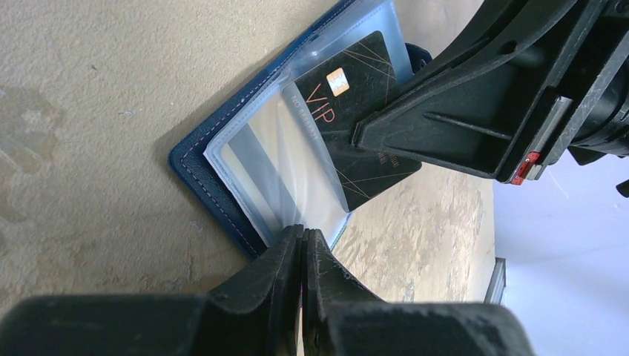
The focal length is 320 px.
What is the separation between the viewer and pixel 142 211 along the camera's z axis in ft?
0.347

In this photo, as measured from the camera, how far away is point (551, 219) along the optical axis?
57.2 centimetres

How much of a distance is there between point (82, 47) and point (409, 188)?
9.37 inches

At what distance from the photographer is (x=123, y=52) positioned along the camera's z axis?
0.098 m

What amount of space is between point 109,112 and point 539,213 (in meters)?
0.677

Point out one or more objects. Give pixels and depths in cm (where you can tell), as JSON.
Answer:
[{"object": "clear sleeve", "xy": [259, 163]}, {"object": "black card", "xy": [348, 96], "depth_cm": 15.7}]

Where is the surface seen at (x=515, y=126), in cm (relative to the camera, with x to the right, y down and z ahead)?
(10.0, -2.7, 16.2)

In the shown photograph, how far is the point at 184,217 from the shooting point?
0.117 metres

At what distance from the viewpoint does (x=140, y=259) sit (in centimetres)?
10.6

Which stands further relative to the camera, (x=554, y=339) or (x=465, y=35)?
(x=554, y=339)

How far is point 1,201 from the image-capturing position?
0.079 meters

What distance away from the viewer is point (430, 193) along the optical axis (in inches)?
12.44

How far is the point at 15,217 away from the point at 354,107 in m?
0.132

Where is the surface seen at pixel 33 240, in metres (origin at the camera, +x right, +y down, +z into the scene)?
(-0.076, 0.016, 0.084)

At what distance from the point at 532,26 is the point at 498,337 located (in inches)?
6.39

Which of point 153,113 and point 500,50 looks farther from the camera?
point 500,50

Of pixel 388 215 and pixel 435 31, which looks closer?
pixel 388 215

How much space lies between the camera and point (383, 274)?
248mm
